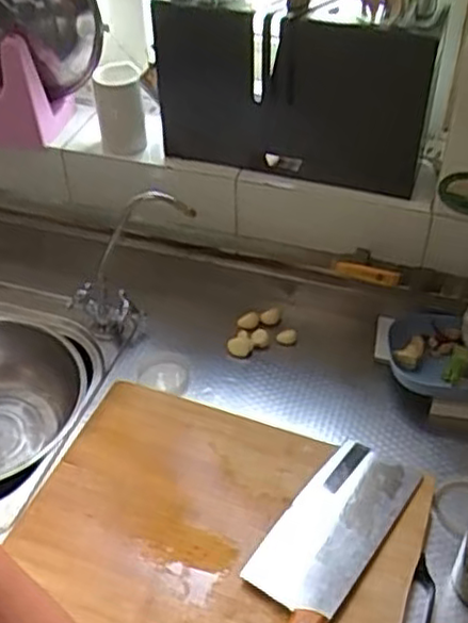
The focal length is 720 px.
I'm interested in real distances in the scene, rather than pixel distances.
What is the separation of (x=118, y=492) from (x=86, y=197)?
1.494 ft

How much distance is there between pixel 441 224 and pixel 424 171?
0.122 meters

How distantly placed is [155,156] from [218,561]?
57.4cm

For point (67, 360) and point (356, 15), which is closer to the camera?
point (356, 15)

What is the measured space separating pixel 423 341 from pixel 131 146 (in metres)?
0.497

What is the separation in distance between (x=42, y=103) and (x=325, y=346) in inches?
20.56

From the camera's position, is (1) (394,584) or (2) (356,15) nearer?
(1) (394,584)

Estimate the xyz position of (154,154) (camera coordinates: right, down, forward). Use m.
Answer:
(-0.113, -0.222, 1.022)

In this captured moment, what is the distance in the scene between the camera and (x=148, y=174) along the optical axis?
0.986 metres

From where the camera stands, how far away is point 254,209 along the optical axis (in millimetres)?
968

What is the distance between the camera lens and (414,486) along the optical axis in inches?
29.94

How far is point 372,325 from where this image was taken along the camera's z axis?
987 millimetres

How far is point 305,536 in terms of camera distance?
2.483 feet

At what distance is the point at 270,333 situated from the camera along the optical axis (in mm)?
963

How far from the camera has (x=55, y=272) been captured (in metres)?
1.143

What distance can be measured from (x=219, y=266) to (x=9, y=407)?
1.173 ft

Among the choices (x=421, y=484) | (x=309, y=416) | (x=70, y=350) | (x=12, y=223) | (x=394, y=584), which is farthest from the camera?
(x=12, y=223)

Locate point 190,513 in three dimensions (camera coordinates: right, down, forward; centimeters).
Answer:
(-4.6, 21.3, 75.2)

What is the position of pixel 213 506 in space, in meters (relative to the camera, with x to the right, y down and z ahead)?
(-0.021, 0.206, 0.757)

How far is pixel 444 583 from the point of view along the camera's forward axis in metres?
0.703

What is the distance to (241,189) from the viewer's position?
0.956 meters

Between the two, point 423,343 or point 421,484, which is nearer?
point 421,484

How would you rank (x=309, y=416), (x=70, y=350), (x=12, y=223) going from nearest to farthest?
(x=309, y=416), (x=70, y=350), (x=12, y=223)
